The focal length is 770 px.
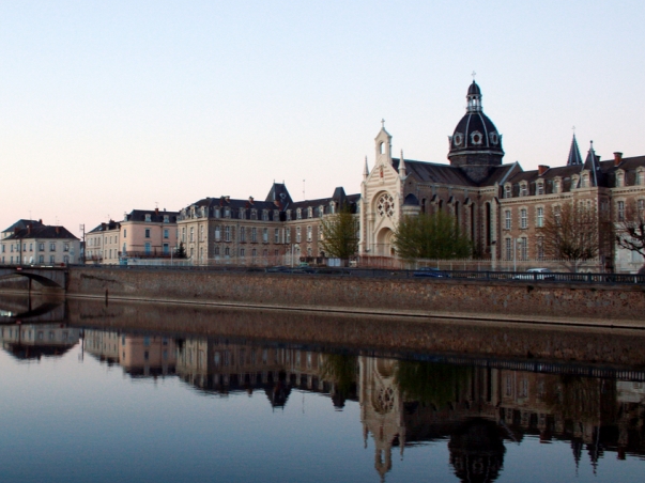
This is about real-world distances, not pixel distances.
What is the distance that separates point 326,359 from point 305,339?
21.2 feet

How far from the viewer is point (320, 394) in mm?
24132

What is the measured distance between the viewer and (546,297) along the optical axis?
1631 inches

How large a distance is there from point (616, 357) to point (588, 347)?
2.58 meters

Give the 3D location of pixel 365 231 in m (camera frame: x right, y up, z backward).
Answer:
(4.33, 1.03, -77.87)

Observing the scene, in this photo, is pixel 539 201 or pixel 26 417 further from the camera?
pixel 539 201

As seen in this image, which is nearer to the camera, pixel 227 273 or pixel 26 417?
pixel 26 417

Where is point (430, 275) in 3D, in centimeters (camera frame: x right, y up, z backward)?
(694, -217, -4948)

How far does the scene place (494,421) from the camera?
19986mm

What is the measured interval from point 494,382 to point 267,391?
7524mm

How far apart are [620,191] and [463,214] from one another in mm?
16488

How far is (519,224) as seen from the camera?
245 ft

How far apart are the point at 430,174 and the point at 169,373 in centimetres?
5307

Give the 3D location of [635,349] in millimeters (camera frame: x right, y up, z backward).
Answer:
(12763, -4424, -31556)

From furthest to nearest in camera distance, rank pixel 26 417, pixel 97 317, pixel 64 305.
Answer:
pixel 64 305
pixel 97 317
pixel 26 417

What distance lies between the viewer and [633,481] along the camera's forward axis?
1489cm

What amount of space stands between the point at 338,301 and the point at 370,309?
9.78 ft

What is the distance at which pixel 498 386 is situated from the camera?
24875mm

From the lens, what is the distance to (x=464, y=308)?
147 feet

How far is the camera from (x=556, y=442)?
17882 mm

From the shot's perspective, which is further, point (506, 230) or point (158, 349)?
point (506, 230)

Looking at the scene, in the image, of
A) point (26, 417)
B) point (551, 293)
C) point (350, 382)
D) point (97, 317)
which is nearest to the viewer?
point (26, 417)

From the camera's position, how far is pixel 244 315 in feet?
167
